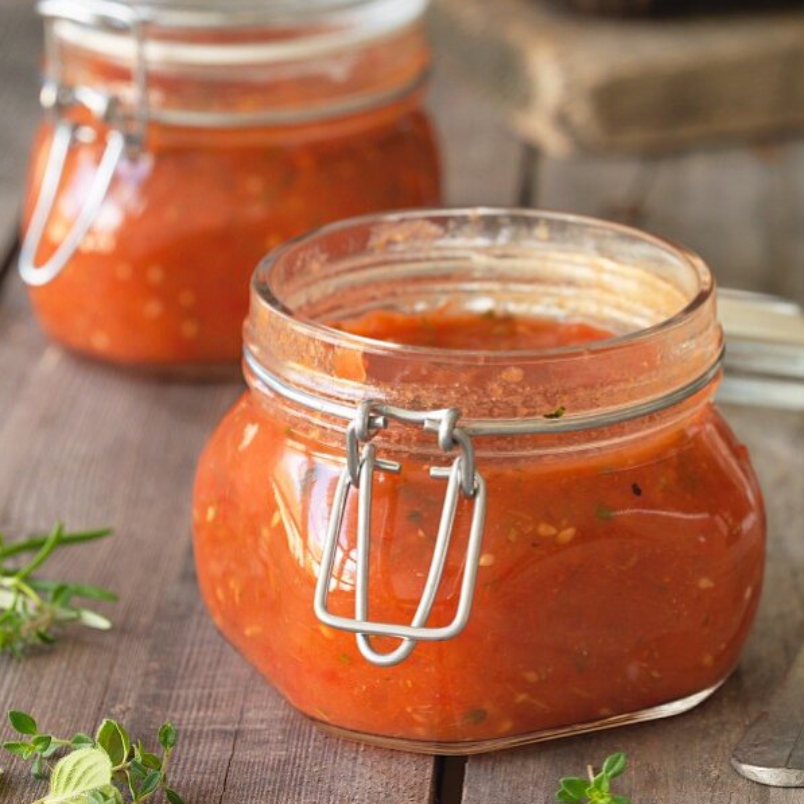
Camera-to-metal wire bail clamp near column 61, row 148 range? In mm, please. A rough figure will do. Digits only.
741

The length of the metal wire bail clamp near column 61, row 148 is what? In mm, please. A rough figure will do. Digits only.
70

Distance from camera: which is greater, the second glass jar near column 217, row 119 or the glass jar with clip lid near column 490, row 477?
second glass jar

